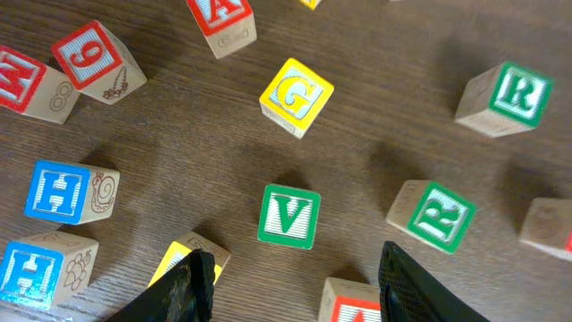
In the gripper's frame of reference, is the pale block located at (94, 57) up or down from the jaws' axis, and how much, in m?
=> up by 0.054
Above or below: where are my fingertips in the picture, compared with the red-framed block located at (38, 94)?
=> below
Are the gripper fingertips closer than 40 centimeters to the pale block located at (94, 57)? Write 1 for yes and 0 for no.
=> 1
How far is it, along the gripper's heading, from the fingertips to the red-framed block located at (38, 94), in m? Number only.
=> 0.088
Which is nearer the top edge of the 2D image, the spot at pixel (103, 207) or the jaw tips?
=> the spot at pixel (103, 207)
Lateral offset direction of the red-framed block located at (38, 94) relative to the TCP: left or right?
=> left
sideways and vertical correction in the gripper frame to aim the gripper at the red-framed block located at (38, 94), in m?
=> left by 0.136; up by 0.036
